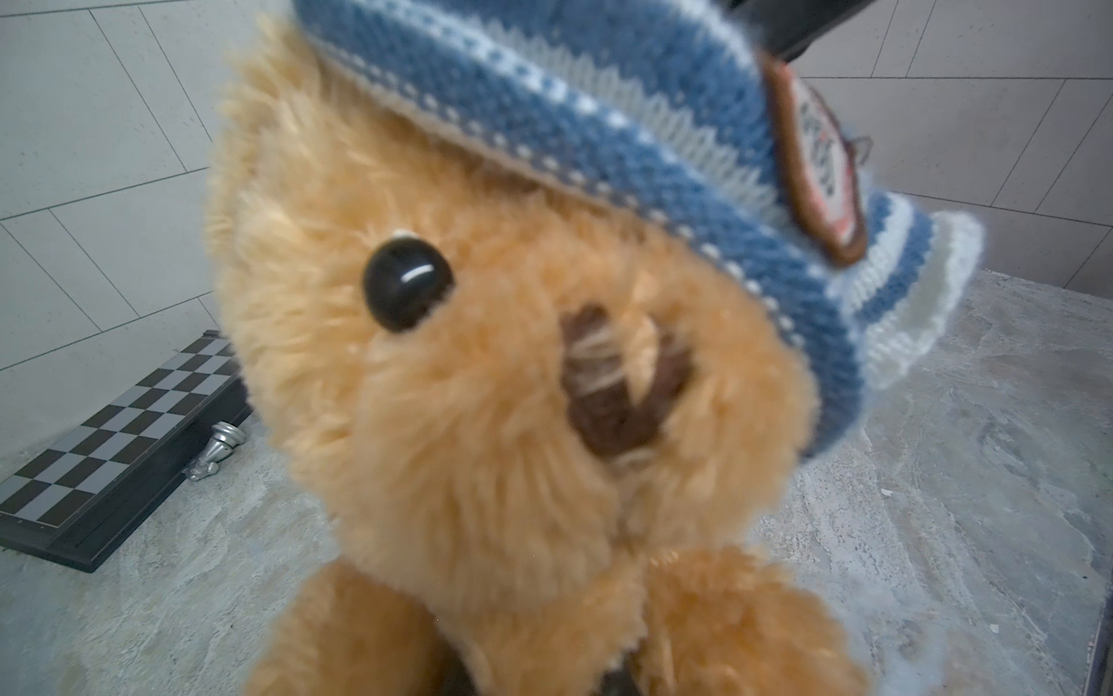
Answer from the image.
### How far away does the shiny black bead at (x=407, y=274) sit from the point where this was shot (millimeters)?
Around 55 millimetres

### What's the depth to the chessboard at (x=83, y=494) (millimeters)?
Around 318 millimetres

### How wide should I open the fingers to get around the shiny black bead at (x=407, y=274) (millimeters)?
Around 13 millimetres

